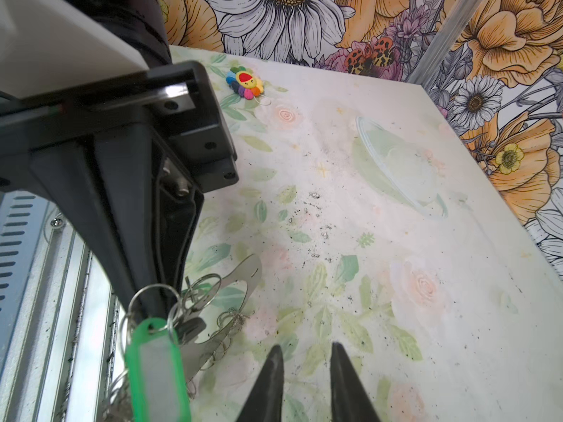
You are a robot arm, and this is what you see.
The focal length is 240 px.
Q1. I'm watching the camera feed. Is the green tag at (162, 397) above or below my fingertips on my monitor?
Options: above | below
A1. below

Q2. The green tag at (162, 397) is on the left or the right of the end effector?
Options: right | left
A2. left

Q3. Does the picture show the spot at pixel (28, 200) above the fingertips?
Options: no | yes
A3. yes

